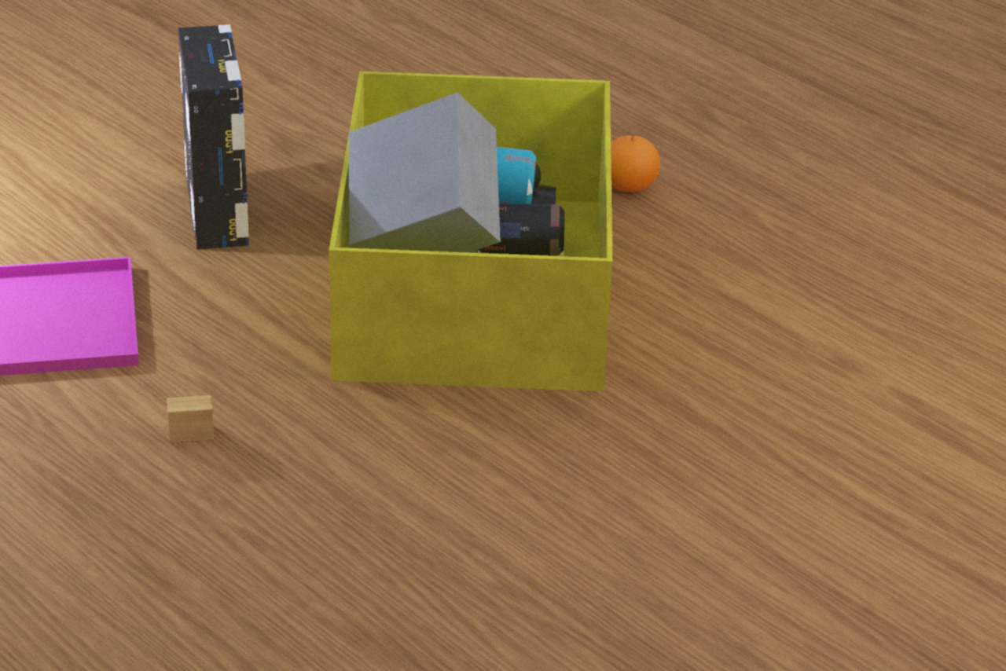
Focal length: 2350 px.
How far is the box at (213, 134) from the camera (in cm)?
278.6
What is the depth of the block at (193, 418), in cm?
251.0
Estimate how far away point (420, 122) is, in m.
2.580
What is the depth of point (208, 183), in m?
2.746
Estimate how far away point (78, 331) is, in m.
2.642
